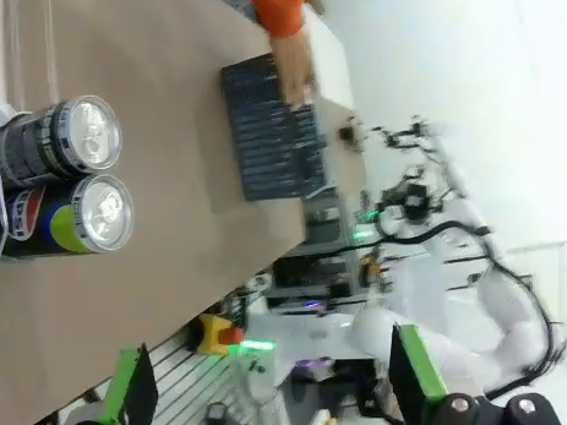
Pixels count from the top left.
(1) Is the black cans near column 50, row 176 at less than 0.5 feet from the camera? (Y/N)
Solution: N
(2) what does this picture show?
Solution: it's a tilted view from a gripper over a brown table with a couple of cans, a keyboard with a person's hand on it, and a white robot arm behind.
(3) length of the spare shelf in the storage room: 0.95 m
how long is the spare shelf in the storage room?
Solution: 0.95 m
(4) Which one is more in the foreground, the spot at pixel column 255, row 142 or the spot at pixel column 32, row 283?
Solution: spot at pixel column 32, row 283
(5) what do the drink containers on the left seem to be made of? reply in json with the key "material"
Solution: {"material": "metal"}
(6) For the log: distance between the black cans near column 50, row 176 and the spot at pixel column 255, row 142, in feet? Digits only.
Solution: 1.9
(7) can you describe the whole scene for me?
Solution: two dark drink cans lie side by side on a brown tabletop, and someone in an orange sleeve is reaching toward a black keyboard at the far edge. a white robot arm with black cables stands in the background against a pale wall. the black and green jaws of a gripper poke into the bottom of the view.
